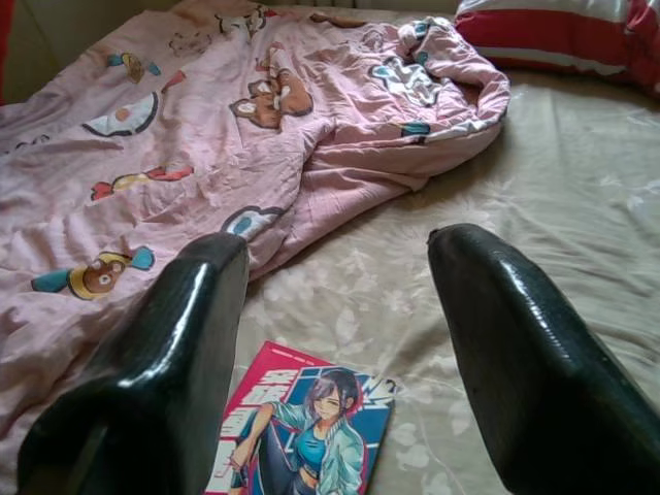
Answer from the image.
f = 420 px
[request] Which object has the greater depth, the comic book at (304, 433) or the spot at pixel (331, 83)? Reply in plain English.
[reply] Farther: the spot at pixel (331, 83)
[request] Is it the case that the spot at pixel (374, 298) is closer to the camera than the spot at pixel (315, 190)? True or false?
[reply] true
[request] What's the range from the camera to the spot at pixel (402, 266)? Round it. Reply in plain English.
[reply] Estimated at 0.52 m.
[request] Depth order question: does the spot at pixel (343, 276) come after the spot at pixel (183, 117) going away from the camera? True or false?
[reply] false
[request] Estimate the camera's range to the spot at pixel (71, 75). Round it. Reply in plain English.
[reply] It's 0.85 m away.
[request] Could you work out the distance between the spot at pixel (374, 298) and the comic book at (304, 433)? Round it. Reply in plain English.
[reply] They're about 0.18 m apart.
[request] Not the pixel distance, the real one: how far is the spot at pixel (183, 117) from the spot at pixel (315, 190)? Round it. Reply in plain English.
[reply] Around 0.33 m.
